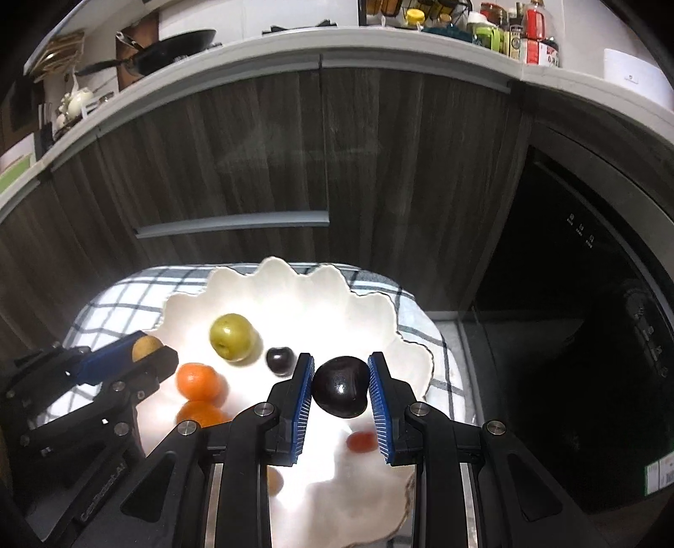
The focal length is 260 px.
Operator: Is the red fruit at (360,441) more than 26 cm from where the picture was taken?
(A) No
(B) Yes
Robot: A
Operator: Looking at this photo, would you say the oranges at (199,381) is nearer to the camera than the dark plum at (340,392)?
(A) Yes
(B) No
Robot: B
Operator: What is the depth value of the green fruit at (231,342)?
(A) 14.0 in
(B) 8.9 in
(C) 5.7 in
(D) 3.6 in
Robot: B
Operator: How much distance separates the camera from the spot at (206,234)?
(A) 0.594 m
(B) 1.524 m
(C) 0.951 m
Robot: A
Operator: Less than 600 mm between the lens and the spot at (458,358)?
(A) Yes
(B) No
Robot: B
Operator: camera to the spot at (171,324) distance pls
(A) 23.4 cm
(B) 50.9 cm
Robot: A
